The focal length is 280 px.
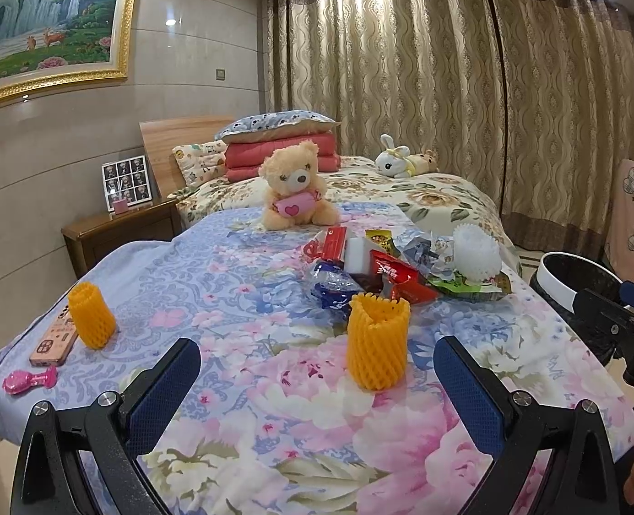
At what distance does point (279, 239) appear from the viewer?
1.994 feet

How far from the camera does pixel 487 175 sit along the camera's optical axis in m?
1.622

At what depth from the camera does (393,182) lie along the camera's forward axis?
1.081 metres

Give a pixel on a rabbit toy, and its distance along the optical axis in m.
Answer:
(401, 159), 1.191 m

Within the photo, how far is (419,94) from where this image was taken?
1.630 m

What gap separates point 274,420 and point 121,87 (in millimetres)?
1730

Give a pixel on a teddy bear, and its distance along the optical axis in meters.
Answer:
(294,191), 0.619 meters

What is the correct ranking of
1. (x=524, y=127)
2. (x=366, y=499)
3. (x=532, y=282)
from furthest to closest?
1. (x=524, y=127)
2. (x=532, y=282)
3. (x=366, y=499)

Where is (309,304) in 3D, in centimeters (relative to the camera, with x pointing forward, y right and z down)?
(37.2, -1.0, 6.2)

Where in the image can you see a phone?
(54, 339)

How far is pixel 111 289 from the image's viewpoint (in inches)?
16.45

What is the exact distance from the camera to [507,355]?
0.246 m

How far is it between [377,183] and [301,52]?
5.183 ft

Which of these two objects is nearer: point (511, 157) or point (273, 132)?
point (273, 132)

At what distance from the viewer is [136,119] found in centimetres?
122.7

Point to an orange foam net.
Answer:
(376, 342)

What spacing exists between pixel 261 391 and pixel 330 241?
222 mm

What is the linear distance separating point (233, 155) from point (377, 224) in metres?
0.940

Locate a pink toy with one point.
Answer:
(28, 378)

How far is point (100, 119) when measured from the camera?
102.6 centimetres

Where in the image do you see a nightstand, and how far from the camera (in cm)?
(117,231), 95.7 cm

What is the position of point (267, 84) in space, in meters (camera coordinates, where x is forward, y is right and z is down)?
(2.065, -0.423, -1.479)

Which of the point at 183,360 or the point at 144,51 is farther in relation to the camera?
the point at 144,51
